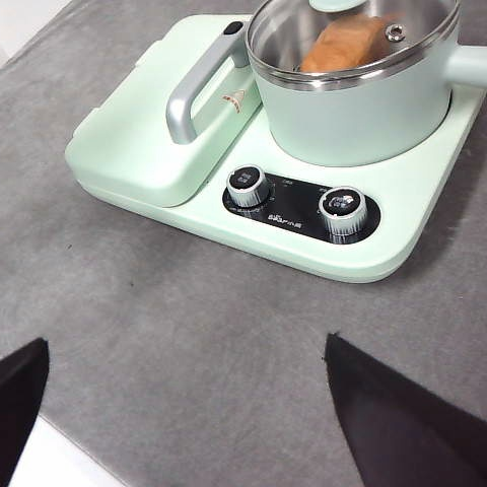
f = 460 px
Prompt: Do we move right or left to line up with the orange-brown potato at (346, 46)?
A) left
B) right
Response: B

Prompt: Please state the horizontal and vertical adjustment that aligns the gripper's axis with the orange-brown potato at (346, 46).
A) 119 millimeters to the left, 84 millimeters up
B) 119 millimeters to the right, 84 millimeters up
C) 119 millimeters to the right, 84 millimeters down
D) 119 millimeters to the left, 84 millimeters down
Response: B

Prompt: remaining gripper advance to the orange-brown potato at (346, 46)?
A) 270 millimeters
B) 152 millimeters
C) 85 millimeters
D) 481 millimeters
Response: A

